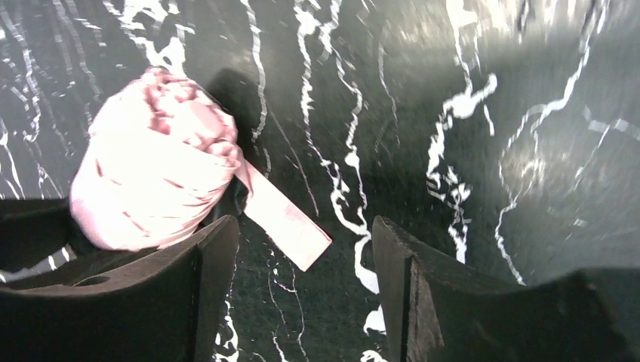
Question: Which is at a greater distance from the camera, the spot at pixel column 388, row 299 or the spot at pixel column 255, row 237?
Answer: The spot at pixel column 255, row 237.

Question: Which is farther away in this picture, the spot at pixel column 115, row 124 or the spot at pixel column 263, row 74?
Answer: The spot at pixel column 263, row 74.

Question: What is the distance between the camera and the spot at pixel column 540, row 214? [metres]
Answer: 0.139 m.

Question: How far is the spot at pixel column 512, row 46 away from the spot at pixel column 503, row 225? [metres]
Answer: 0.075 m.

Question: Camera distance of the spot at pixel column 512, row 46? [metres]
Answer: 0.125 m.

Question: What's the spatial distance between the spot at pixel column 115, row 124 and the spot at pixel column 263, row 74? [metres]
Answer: 0.074 m.

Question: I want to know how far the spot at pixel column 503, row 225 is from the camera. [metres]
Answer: 0.146 m.

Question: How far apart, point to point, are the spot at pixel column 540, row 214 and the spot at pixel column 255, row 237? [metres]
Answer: 0.154 m.

